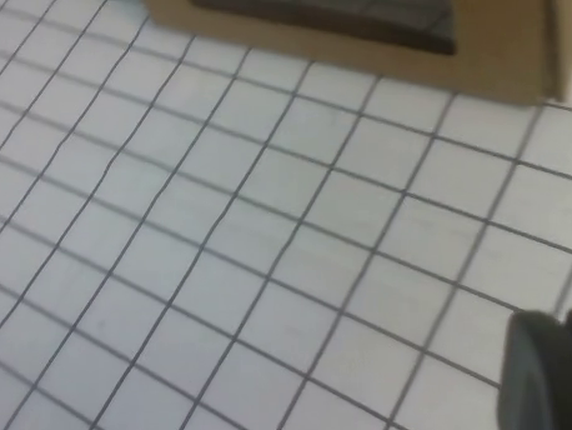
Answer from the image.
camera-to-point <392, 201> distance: 43 cm
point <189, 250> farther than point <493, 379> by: 9 cm
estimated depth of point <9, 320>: 48 cm
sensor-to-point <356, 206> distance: 44 cm
